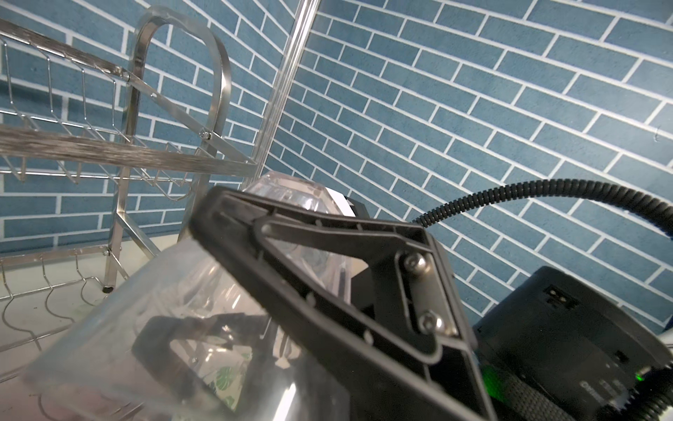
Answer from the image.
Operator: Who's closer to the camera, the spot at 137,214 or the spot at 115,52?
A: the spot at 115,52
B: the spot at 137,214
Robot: A
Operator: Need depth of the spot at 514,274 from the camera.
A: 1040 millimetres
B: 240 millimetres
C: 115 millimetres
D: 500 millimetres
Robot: D
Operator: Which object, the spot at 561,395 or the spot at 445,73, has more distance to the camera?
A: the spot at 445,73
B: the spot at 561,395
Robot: A
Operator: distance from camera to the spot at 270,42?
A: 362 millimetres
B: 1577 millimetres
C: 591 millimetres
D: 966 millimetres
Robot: C
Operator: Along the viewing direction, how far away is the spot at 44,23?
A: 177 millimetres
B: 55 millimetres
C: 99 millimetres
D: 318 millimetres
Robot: D
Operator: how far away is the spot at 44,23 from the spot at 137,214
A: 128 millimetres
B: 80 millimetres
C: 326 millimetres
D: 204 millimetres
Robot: C
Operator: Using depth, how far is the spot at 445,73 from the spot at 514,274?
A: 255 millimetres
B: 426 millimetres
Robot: B
